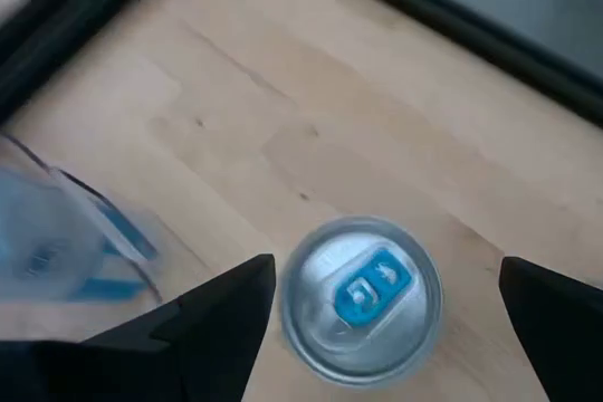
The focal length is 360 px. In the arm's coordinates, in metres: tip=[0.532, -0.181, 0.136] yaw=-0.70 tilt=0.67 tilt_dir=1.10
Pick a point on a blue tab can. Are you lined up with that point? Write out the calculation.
Blue tab can: pixel (361, 289)
Where the gripper would land if lowered straight down: (390, 265)
Offset right in the image ≈ -0.009 m
Offset up in the image ≈ -0.008 m
Image right, in the arm's axes = (cos(yaw), sin(yaw)) = (cos(-0.70), sin(-0.70)) = (0.765, -0.644)
Image up, in the arm's axes = (-sin(yaw), cos(yaw)) = (0.644, 0.765)
Move = offset right × image right + offset up × image up = -0.009 × (0.765, -0.644) + (-0.008) × (0.644, 0.765) = (-0.012, 0.000) m
Target = tip + move = (0.532, -0.181) + (-0.012, 0.000) = (0.520, -0.181) m
Distance to move = √((-0.012)² + 0.000²) = 0.012 m
Lined up (within 0.02 m)? 0.012 < 0.02, so yes
